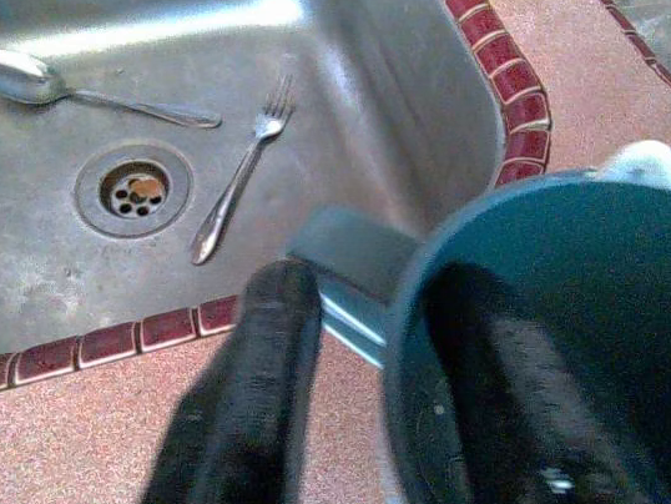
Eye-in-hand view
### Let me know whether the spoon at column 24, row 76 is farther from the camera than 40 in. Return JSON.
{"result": false}

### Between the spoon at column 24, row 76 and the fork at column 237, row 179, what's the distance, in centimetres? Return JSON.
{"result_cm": 18.4}

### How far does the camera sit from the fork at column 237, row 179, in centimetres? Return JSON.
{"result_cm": 37.5}

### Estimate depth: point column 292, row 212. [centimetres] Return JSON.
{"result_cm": 36.7}

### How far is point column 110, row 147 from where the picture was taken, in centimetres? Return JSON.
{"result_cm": 38.3}

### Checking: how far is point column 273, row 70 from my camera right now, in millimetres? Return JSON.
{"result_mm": 411}

